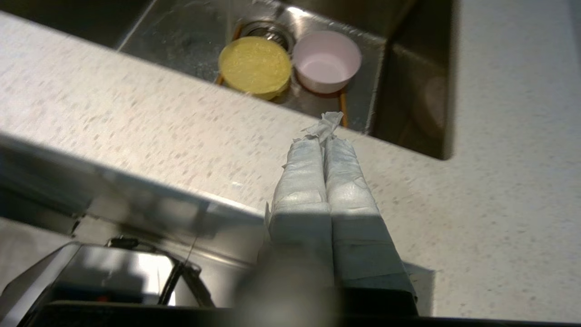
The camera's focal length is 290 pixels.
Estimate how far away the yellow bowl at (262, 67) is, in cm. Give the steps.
True span ≈ 12.4 cm
Edges: (220, 53), (289, 77)
Span in the image = sqrt((289 - 220)^2 + (77 - 53)^2) = 73 px
Depth = focal length * true span / span in the image = 290 * 12.4 / 73 = 49.3 cm
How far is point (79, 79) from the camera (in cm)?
24.1
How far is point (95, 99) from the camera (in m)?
0.236
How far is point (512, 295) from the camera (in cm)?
22.8
